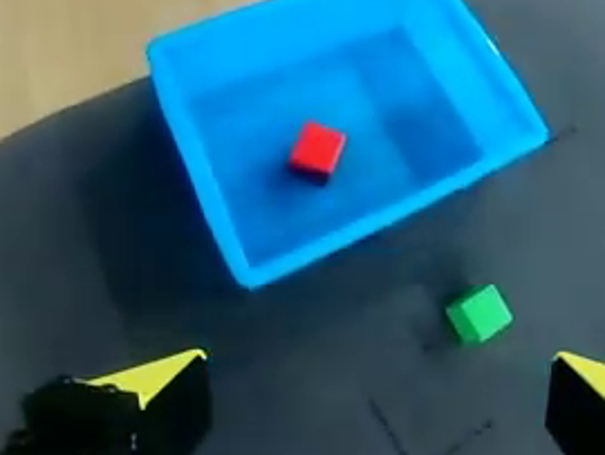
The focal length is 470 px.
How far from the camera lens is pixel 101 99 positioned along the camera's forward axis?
34.1cm

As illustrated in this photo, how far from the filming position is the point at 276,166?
33.2 centimetres

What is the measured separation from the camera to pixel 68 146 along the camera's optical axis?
32.7 centimetres

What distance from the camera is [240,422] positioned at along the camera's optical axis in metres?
0.29

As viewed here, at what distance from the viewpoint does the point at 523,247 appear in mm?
338

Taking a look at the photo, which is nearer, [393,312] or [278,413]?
[278,413]

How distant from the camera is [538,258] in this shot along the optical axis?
1.106 ft

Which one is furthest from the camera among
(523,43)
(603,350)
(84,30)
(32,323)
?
(84,30)

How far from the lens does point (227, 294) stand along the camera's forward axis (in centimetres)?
31.1

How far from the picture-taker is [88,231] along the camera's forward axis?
12.30 inches

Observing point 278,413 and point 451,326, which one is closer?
point 278,413

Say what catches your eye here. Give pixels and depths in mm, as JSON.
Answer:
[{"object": "red cube", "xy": [314, 151], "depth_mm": 305}, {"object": "box", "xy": [216, 207], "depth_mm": 250}]

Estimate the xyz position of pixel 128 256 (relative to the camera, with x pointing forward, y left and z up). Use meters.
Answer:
(0.311, 0.120, -0.021)

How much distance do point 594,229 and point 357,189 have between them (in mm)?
213

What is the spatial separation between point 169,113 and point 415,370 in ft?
0.75

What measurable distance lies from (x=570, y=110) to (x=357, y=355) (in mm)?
298

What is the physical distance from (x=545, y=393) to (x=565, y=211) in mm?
153

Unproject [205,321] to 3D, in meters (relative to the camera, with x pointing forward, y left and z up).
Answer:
(0.304, 0.065, -0.062)
